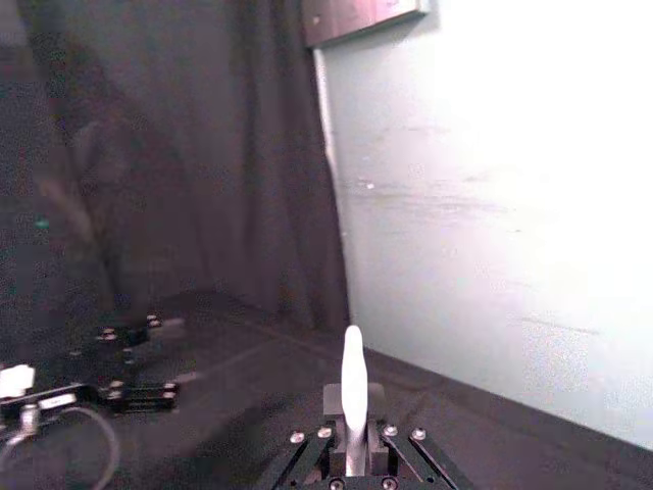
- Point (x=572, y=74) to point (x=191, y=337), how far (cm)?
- About 69.8 cm.
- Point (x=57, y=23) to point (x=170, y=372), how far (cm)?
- About 57.9 cm.
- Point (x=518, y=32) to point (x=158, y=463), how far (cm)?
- About 72.9 cm.
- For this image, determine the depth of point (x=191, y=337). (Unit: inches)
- The depth is 25.9 in.
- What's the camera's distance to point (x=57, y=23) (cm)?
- Approximately 63.9 cm.
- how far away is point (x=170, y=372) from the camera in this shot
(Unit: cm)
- 55.9 cm or so.
